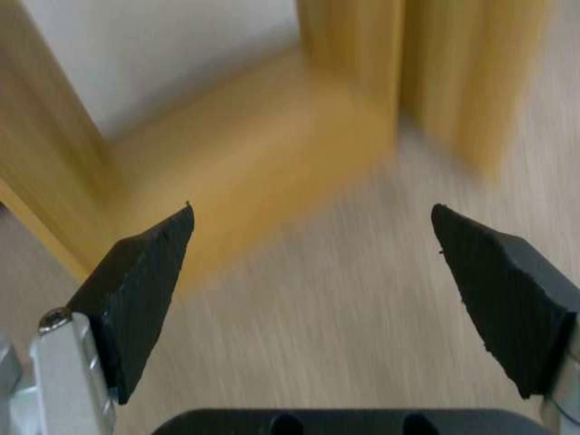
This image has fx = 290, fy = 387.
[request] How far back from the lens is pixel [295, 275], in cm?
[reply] roughly 45.6 cm
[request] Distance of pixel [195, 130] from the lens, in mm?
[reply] roughly 563 mm
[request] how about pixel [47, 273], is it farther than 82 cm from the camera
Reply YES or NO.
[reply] NO
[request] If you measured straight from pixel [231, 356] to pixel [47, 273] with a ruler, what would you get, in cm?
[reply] roughly 37.6 cm
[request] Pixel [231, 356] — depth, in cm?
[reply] roughly 41.4 cm
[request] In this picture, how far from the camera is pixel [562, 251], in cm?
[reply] roughly 38.3 cm
